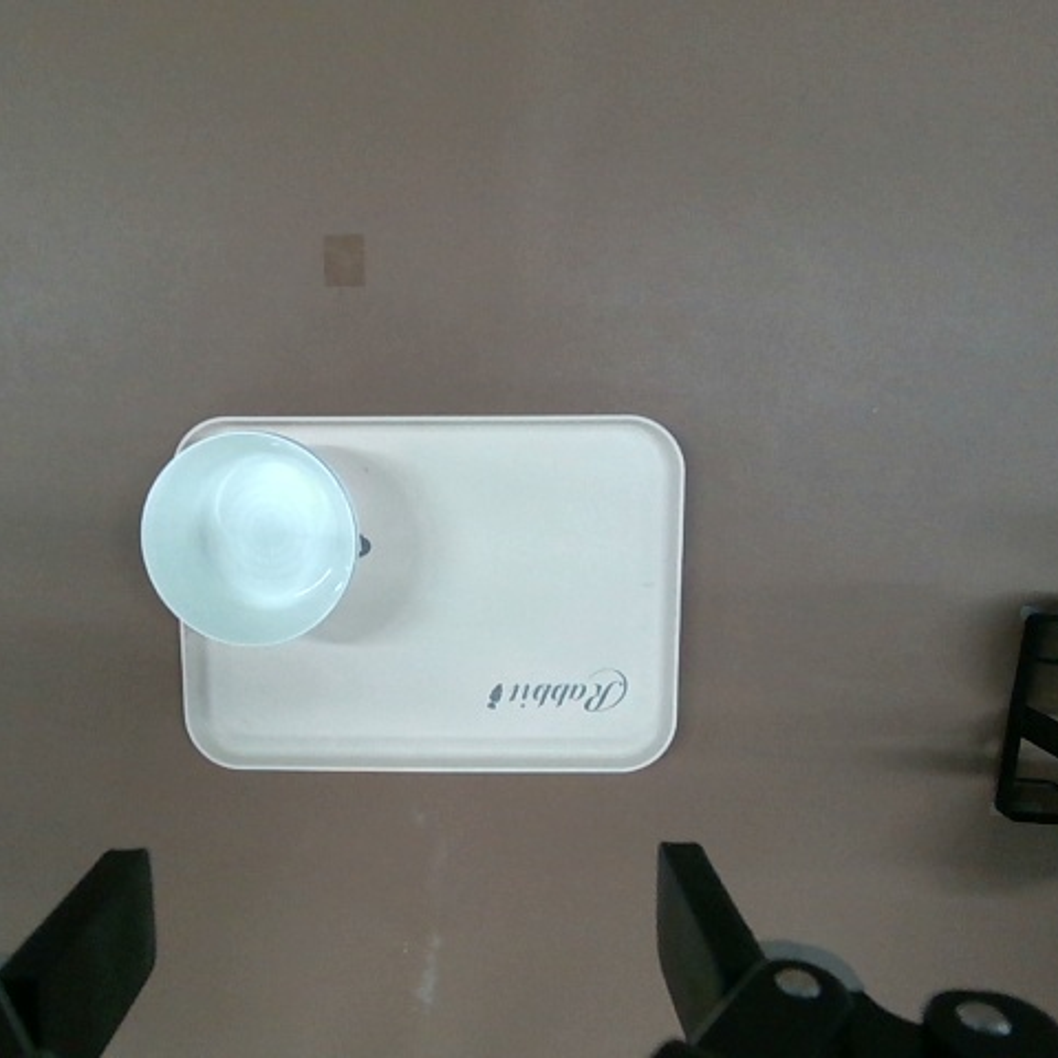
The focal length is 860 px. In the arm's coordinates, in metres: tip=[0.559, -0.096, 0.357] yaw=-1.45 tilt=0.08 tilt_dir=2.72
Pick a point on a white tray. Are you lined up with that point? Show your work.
White tray: pixel (523, 567)
Spot straight below the gripper: (469, 550)
Error right in the image ≈ 0.033 m
Error up in the image ≈ -0.011 m
Image right, in the arm's axes = (cos(yaw), sin(yaw)) = (cos(-1.45), sin(-1.45)) = (0.121, -0.993)
Image up, in the arm's axes = (-sin(yaw), cos(yaw)) = (0.993, 0.121)
Move = error right × image right + error up × image up = 0.033 × (0.121, -0.993) + (-0.011) × (0.993, 0.121) = (-0.007, -0.034) m
Target = tip + move = (0.559, -0.096) + (-0.007, -0.034) = (0.552, -0.130) m
Distance to move = √((-0.007)² + (-0.034)²) = 0.035 m
Lined up (within 0.02 m)? 0.035 ≥ 0.02, so no
